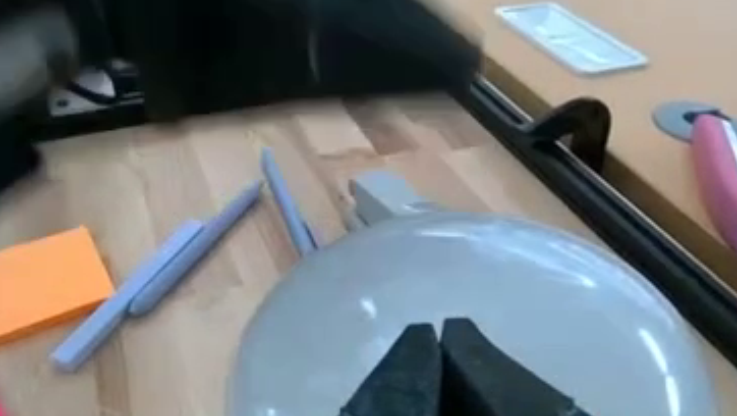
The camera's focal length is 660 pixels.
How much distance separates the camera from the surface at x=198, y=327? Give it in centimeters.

36.1 centimetres

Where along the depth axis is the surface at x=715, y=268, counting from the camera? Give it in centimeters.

42.9 centimetres

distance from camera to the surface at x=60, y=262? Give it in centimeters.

39.1 centimetres

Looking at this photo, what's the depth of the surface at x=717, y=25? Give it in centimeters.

74.1 centimetres

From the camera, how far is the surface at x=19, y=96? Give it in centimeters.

14.1 centimetres

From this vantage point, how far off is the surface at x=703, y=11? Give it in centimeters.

77.6 centimetres

